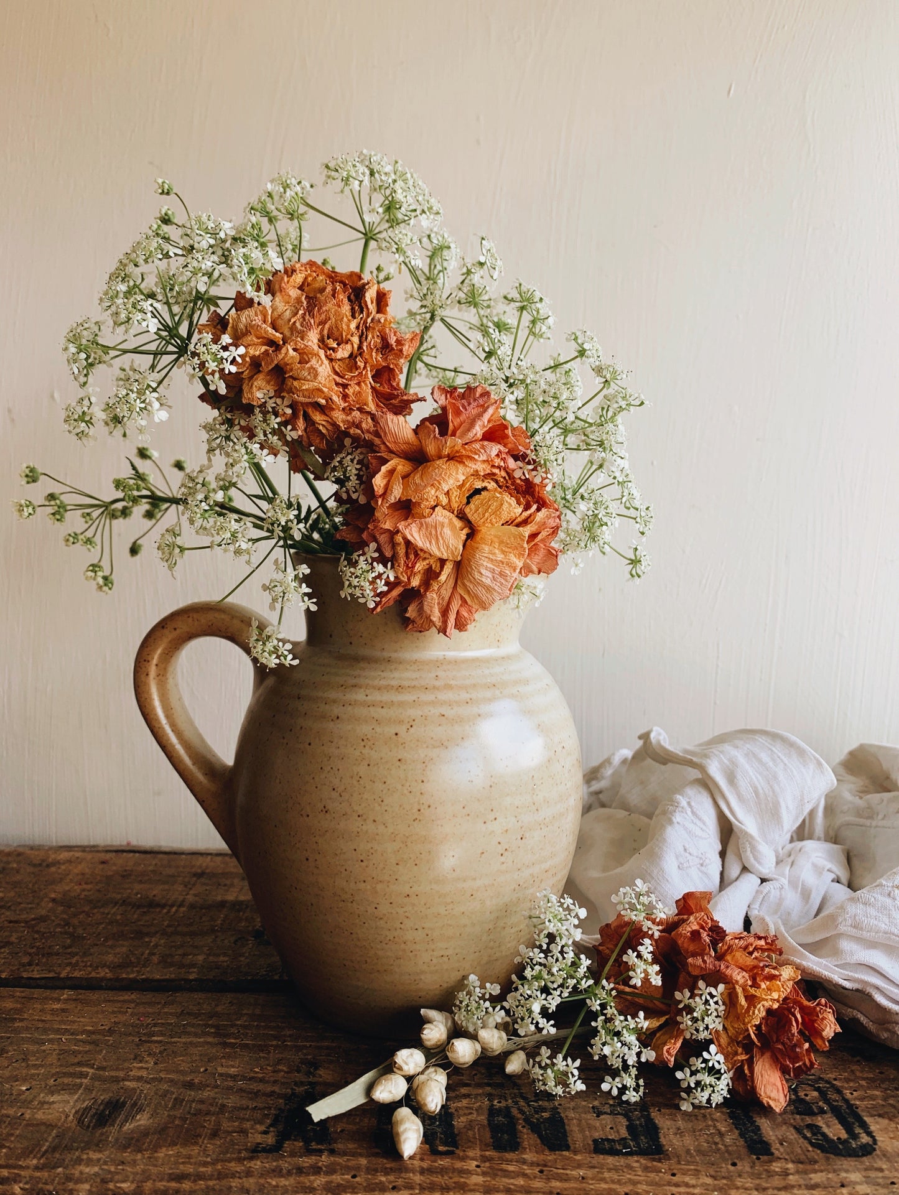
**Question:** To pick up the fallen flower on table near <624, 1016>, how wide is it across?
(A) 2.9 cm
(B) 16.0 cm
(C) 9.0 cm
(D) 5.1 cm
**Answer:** C

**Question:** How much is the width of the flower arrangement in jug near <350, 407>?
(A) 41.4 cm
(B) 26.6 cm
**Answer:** B

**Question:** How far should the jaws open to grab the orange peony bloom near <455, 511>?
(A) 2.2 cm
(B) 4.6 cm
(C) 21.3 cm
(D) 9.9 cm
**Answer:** D

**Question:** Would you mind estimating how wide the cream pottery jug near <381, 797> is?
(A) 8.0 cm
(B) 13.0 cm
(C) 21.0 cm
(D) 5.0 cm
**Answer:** C

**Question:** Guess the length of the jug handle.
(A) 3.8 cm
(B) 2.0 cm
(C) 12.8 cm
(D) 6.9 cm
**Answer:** C

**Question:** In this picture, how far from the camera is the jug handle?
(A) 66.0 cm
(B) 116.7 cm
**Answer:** A

